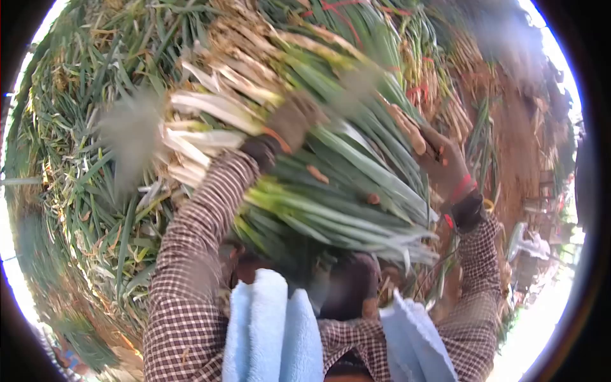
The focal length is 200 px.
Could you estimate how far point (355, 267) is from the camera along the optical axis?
33.3 centimetres

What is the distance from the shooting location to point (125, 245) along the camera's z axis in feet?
1.52

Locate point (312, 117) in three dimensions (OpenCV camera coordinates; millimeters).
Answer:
(38, -125, 359)

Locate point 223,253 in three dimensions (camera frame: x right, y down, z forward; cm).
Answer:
(-25.7, 25.8, 65.9)

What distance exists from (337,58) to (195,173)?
46.8cm

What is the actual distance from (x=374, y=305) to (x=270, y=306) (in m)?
0.23

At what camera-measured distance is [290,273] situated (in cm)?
48.6

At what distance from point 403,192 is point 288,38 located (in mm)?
498

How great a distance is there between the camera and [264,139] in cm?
34.0

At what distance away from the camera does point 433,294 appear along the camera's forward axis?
2.323 ft

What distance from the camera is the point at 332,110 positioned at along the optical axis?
46.1 centimetres

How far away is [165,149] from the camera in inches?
16.41

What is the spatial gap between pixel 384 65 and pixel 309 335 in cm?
60.2

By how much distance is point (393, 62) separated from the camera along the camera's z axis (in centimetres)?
42.4

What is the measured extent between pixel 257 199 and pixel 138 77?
2.177 feet

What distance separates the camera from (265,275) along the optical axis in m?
0.24

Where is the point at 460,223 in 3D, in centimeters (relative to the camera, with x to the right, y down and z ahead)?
(31.4, 7.5, 26.0)

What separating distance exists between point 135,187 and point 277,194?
0.55 metres
